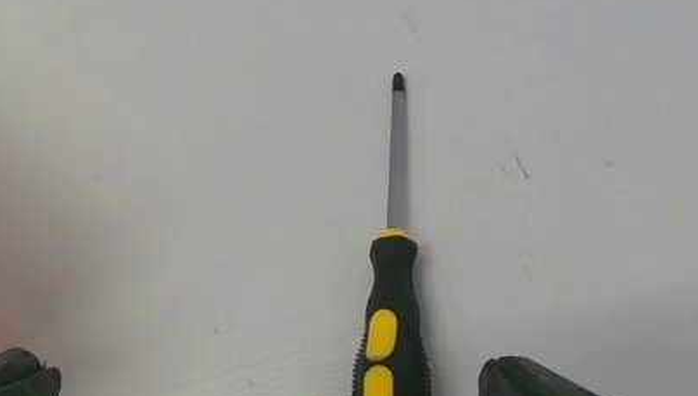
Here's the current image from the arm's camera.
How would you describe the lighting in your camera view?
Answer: The lighting is soft and a bit dim, with only faint shadows.
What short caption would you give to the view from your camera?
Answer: Screwdriver on a pale surface
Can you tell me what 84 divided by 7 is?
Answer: 12
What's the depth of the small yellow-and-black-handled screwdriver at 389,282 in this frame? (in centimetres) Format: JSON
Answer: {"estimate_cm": 30.6}
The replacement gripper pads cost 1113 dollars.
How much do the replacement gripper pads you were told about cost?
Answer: 1113 dollars
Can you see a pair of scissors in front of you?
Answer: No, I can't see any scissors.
